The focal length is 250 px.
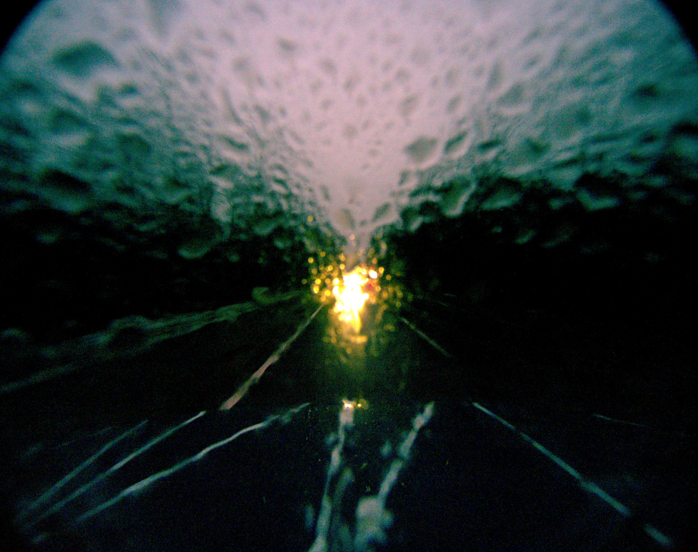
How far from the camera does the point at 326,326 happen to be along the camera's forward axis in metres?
8.37

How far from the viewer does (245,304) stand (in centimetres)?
1704

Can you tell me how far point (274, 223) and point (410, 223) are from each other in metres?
39.6

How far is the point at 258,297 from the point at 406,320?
16.5m

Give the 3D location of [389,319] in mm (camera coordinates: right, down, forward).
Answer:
(1500, 1558, 9429)

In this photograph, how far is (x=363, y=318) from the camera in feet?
31.6

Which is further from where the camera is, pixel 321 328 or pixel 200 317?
pixel 200 317

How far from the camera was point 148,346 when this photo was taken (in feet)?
22.4

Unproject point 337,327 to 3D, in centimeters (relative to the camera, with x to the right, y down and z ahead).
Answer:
(-42, 161, 806)

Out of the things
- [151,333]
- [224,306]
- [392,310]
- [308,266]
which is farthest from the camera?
[308,266]

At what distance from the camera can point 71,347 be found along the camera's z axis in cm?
688

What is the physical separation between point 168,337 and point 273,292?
2064 centimetres

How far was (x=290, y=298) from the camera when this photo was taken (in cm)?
2136

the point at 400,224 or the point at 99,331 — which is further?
the point at 400,224

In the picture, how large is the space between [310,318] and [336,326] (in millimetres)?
2107

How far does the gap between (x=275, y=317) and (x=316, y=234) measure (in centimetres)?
4958

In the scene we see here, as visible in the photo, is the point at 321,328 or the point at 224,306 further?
the point at 224,306

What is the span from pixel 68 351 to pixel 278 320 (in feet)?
19.7

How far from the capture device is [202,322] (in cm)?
1041

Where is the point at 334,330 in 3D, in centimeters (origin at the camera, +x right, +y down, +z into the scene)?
(-51, 164, 777)

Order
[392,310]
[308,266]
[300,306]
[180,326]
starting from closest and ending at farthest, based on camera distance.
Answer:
[180,326], [392,310], [300,306], [308,266]

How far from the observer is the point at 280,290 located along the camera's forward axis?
2970cm

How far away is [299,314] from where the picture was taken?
11556mm
